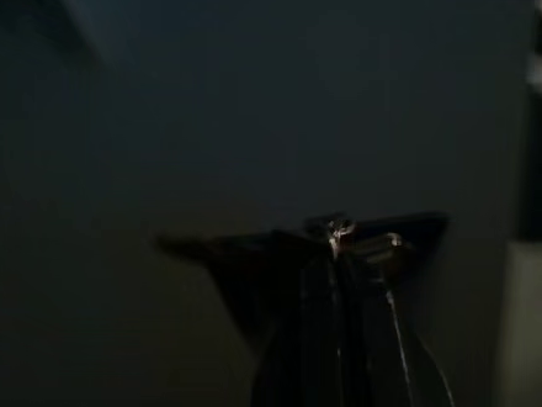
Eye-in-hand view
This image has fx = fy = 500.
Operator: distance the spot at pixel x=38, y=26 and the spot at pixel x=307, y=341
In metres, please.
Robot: 0.345 metres
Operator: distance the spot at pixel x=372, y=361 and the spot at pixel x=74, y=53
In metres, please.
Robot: 0.352 metres
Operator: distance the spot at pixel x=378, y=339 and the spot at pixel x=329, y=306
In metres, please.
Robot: 0.012 metres
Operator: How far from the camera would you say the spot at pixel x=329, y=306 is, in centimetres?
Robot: 8.6 centimetres
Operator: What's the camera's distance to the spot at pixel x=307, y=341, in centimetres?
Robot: 8.2 centimetres
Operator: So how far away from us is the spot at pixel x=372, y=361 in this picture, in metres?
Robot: 0.073 metres
